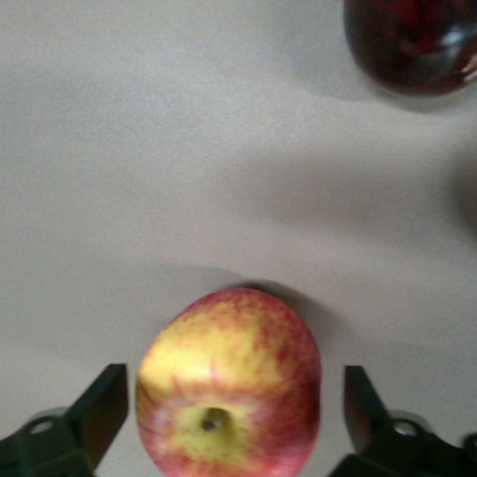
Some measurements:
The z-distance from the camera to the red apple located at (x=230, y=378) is 12.4 centimetres.
